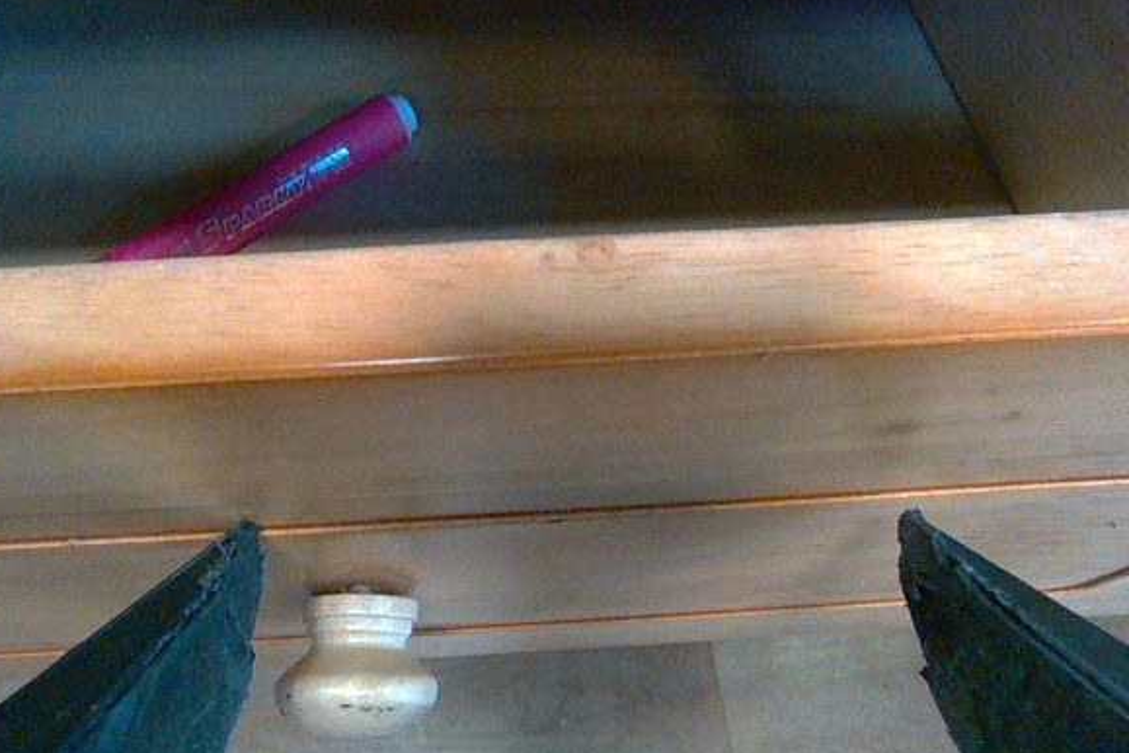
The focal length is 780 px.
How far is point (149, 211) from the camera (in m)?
0.21
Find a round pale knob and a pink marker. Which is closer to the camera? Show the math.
Round pale knob: pixel (359, 662), depth ≈ 10.4 cm
Pink marker: pixel (273, 182), depth ≈ 20.4 cm
Depths: 10.4 < 20.4
Closer: round pale knob
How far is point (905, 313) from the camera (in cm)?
7.0
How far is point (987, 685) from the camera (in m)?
0.08
